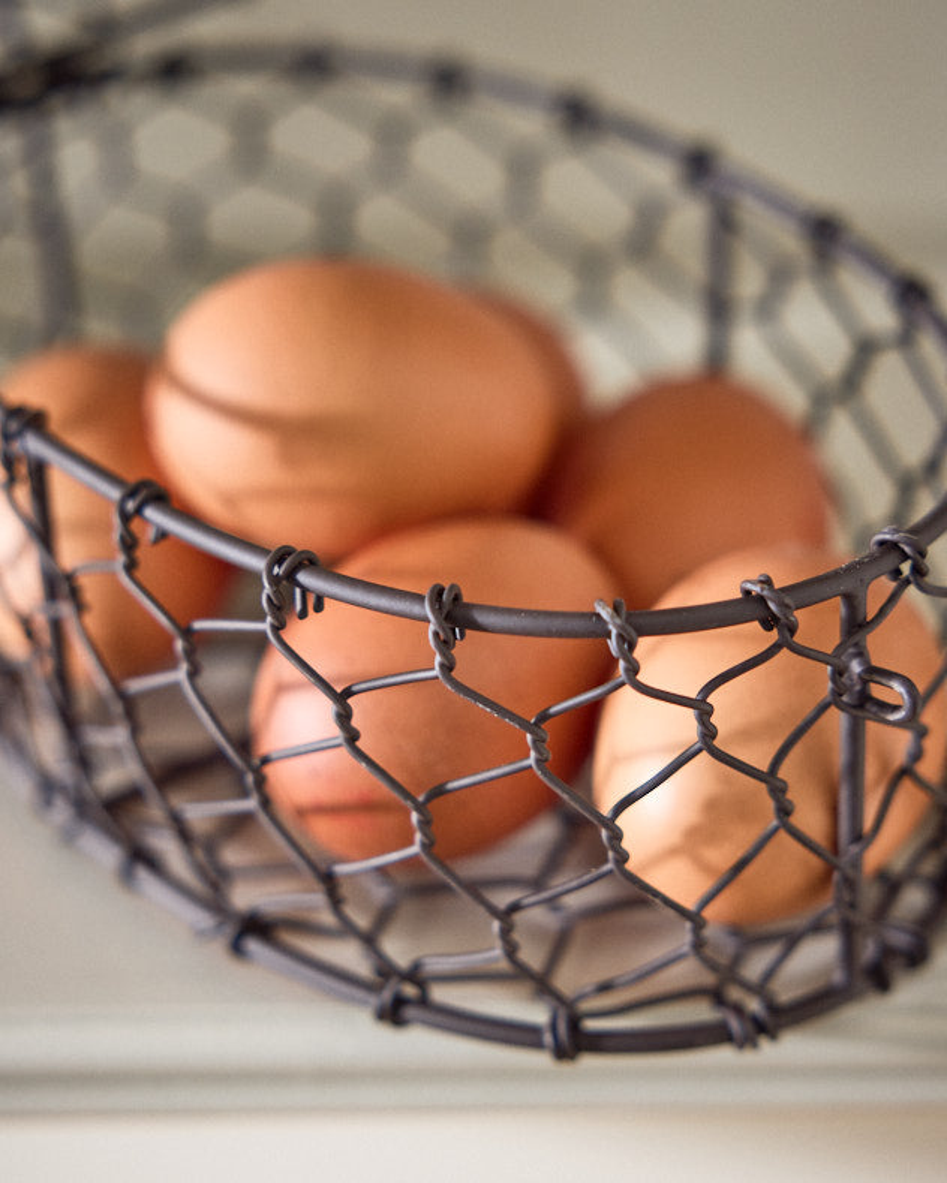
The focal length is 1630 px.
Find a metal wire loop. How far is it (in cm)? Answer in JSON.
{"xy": [282, 581], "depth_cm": 18.2}
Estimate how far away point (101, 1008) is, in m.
0.221
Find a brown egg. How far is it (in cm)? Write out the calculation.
Pixel: (349, 405)
Edge pixels: (149, 402), (562, 408)
Size in the image = sqrt((562 - 149)^2 + (408 - 402)^2) = 413 px
Real size ≈ 5.9 cm
Depth = focal length * real size / size in the image = 1630 * 5.9 / 413 = 23.3 cm
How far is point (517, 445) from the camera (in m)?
0.242
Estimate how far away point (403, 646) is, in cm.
20.7
